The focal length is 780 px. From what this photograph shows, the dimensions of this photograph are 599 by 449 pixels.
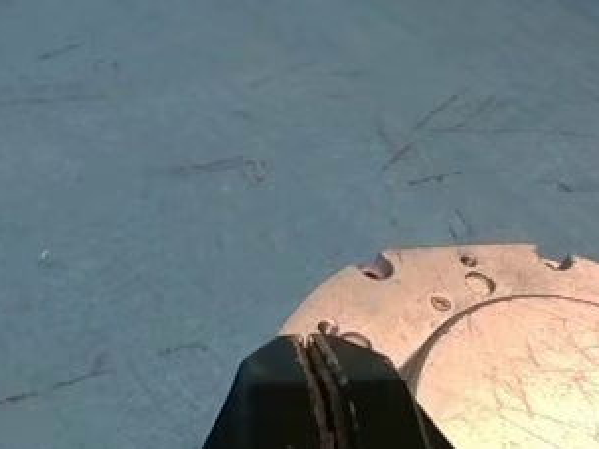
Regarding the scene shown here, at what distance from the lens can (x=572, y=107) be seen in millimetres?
312

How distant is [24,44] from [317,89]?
0.306 feet

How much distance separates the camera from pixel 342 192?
0.726 ft

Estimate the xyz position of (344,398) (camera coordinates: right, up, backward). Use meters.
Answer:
(0.004, -0.017, -0.077)

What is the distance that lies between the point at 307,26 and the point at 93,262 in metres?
0.158

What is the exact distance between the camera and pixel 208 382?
0.155 meters

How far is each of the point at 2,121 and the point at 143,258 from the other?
6.0 cm

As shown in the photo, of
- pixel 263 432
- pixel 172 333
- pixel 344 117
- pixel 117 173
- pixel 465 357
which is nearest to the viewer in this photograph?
pixel 263 432

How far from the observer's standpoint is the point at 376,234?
0.211 m

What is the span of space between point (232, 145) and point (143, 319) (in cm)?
7.3

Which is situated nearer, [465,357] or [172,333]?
[465,357]

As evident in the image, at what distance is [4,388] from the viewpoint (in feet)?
0.460

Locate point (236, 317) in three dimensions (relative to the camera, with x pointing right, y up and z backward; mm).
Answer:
(-14, -21, -171)

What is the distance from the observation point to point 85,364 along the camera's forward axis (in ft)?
0.493

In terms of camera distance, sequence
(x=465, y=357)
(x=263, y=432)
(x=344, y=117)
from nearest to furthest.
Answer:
(x=263, y=432), (x=465, y=357), (x=344, y=117)

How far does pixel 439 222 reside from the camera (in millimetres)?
224

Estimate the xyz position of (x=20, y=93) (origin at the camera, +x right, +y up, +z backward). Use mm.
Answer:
(-77, 36, -213)

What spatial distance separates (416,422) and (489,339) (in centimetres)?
4.5

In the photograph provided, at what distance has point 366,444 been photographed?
7.1cm

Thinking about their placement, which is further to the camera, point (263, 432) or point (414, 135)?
point (414, 135)

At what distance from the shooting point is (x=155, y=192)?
19.7cm

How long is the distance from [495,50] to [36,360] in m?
0.248
